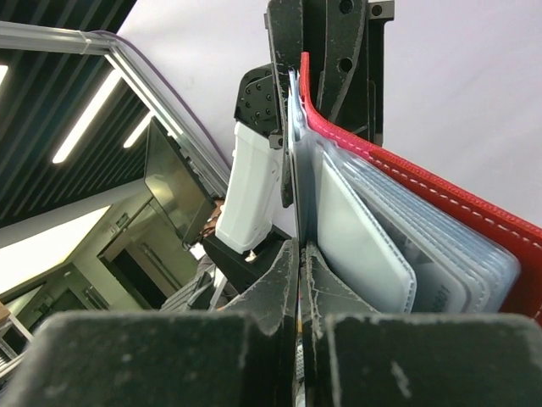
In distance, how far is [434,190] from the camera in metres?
0.097

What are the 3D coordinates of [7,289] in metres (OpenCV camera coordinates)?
(-3.040, 0.998, 4.501)

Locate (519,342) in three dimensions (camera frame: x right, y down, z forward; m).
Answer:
(0.022, 0.013, 0.031)

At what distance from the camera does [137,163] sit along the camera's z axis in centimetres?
486.5

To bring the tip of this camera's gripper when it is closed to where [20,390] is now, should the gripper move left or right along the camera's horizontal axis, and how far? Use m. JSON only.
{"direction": "left", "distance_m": 0.033}

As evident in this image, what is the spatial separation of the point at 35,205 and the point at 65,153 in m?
0.815

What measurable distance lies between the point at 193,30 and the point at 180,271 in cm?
497.6

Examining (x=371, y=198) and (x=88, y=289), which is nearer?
(x=371, y=198)

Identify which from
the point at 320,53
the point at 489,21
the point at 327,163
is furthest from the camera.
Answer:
the point at 489,21

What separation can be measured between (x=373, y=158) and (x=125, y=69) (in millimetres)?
825

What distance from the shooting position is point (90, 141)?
3.714 meters

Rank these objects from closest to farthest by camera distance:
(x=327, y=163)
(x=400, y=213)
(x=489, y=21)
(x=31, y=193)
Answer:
1. (x=400, y=213)
2. (x=327, y=163)
3. (x=489, y=21)
4. (x=31, y=193)

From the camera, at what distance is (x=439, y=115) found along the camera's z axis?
619mm

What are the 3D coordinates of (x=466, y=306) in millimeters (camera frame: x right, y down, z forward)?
(47, 25, 83)

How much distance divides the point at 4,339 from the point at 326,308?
4.001m

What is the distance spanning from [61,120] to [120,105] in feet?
1.957

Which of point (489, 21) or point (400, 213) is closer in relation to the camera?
point (400, 213)

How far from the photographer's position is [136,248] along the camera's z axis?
17.914ft

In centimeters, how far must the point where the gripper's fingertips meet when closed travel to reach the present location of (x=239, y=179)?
27.8

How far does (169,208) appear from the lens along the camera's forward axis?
2.917 ft

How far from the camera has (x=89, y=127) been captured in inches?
138.77

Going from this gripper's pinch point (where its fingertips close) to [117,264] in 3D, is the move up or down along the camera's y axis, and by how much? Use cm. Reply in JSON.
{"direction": "down", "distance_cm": 85.4}

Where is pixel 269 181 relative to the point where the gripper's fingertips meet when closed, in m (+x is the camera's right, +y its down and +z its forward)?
(-0.013, -0.042, 0.256)

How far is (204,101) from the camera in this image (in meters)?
0.796

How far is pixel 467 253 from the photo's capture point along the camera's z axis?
0.279 feet

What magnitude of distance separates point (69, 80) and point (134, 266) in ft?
10.726
